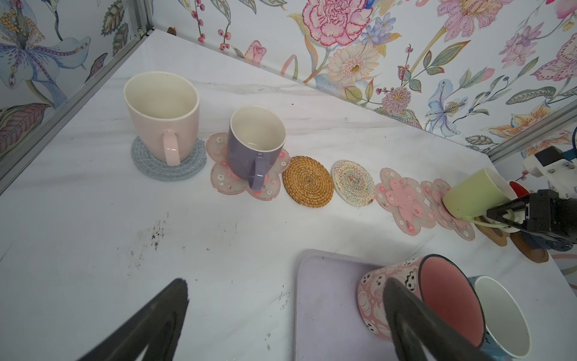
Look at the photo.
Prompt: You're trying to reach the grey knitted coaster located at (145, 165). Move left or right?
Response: left

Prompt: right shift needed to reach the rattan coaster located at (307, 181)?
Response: yes

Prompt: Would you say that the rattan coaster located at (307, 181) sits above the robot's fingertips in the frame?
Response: yes

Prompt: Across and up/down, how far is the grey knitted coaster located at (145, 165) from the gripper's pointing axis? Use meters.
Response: 0.206 meters to the left / 0.036 meters down

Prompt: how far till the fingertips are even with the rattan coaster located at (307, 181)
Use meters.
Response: 0.283 meters

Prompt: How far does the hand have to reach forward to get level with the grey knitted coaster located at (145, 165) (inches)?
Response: 8.6 inches

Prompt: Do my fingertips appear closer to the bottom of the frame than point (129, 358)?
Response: no

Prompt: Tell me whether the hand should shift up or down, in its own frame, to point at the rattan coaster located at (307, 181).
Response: down

